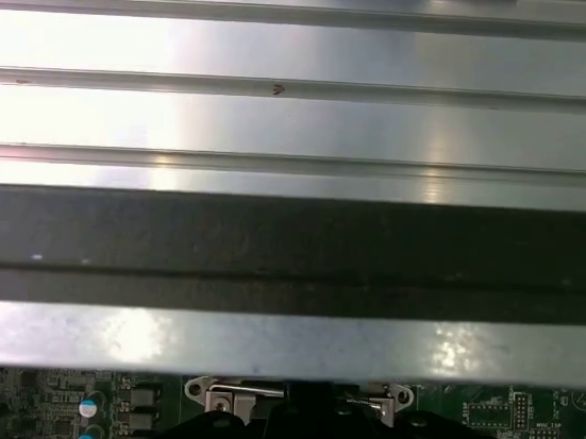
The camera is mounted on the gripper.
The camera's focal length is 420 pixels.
The real-world distance between the point at (469, 26) and the point at (568, 0) is approximately 6 cm.
The real-world distance between the point at (518, 433) and the point at (564, 0) is approximately 22 cm.
The real-world distance between the point at (267, 5) and the point at (506, 404) is approximately 23 cm.
In this image, the depth of the point at (518, 433) is roughly 19 cm.
The point at (469, 26) sits 23 cm from the camera.
The range from the camera to the point at (263, 67) is 22 cm.
The depth of the point at (506, 404) is 19 cm.
The distance between the camera and the point at (267, 5) comes out to 22 cm.
